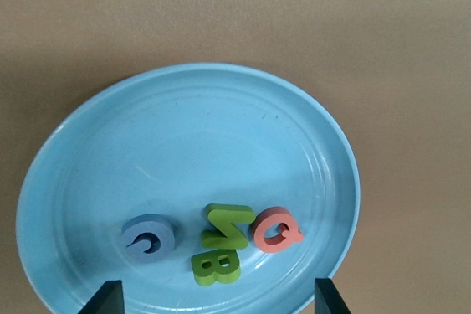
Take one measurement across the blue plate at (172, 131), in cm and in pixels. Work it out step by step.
Physical size ≈ 19.3 cm
Edge pixels: (17, 210), (359, 210)
Apparent size = 359 - 17 = 342 px
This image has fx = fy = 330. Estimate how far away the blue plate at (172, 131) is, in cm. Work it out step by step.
Distance = focal length * physical size / apparent size = 330 * 19.3 / 342 = 18.6 cm
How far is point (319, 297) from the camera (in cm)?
13.6
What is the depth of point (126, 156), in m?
0.18
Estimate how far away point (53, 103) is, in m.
0.17
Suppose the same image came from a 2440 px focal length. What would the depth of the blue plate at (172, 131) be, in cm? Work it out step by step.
Distance = focal length * physical size / apparent size = 2440 * 19.3 / 342 = 137.7 cm
